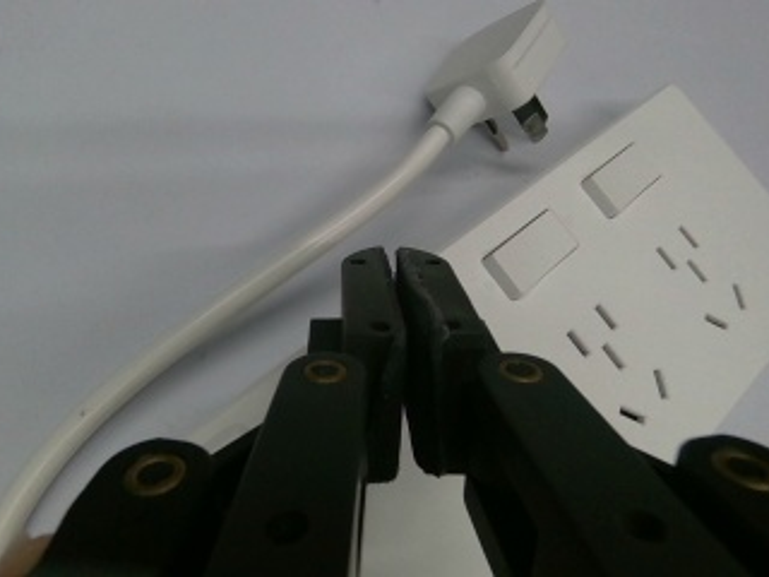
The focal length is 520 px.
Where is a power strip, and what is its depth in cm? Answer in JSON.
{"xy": [642, 275], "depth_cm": 15.1}
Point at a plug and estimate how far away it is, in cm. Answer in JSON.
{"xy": [489, 78], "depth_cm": 15.3}
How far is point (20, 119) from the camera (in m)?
0.14
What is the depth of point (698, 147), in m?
0.17
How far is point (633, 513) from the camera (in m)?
0.05
